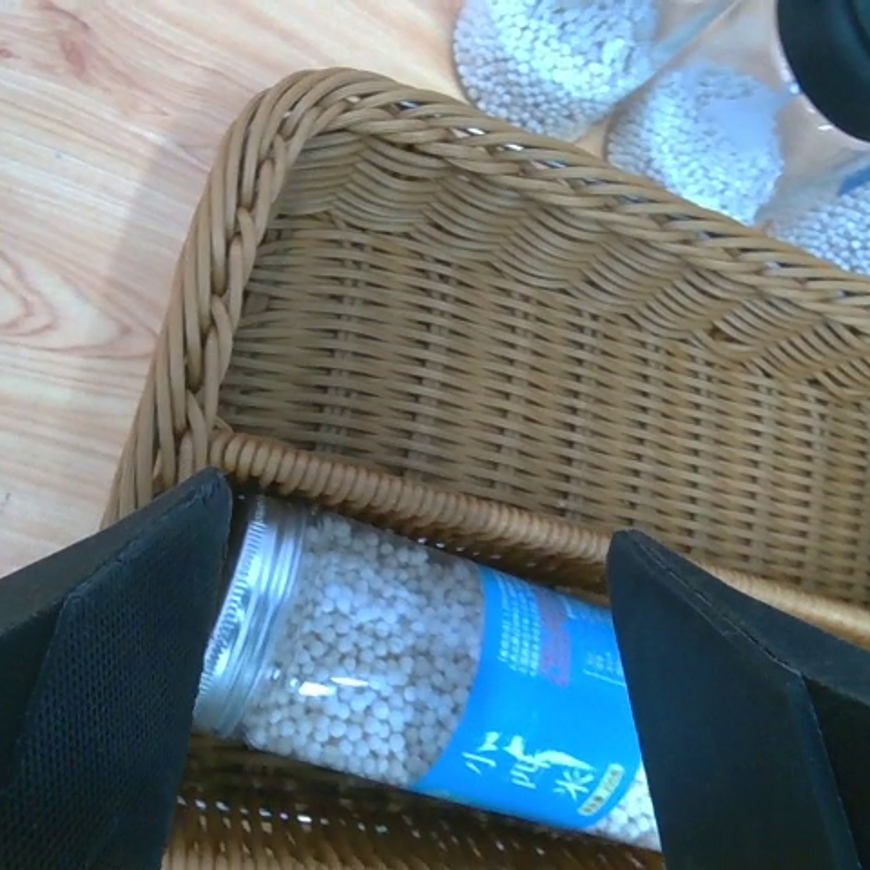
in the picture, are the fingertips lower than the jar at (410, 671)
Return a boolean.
False.
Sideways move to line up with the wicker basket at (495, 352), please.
2.3 centimetres to the right, approximately.
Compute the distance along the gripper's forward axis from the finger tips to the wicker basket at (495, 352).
Something like 10.7 centimetres.
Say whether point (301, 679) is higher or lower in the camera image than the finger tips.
In the camera image, point (301, 679) appears lower than the finger tips.
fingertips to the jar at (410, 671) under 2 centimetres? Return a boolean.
false
